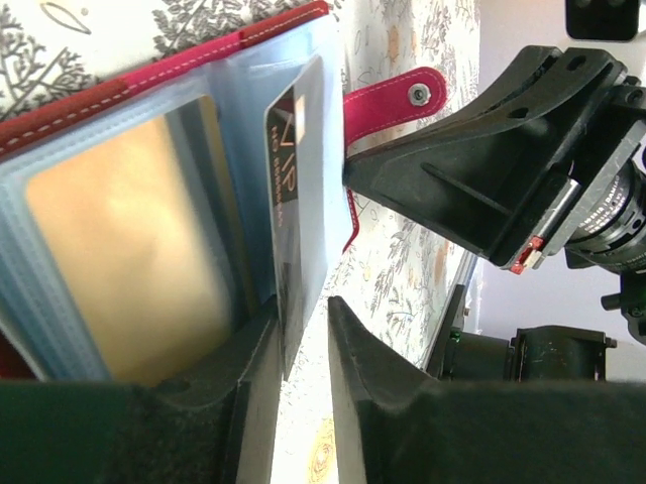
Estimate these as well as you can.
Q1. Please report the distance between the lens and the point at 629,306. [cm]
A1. 27.1 cm

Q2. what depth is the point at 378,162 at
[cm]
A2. 18.8 cm

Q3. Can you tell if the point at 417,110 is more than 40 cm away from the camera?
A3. no

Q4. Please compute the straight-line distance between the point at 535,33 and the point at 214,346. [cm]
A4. 58.4 cm

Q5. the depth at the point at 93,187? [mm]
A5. 74 mm

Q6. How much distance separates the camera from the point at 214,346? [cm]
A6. 11.4 cm

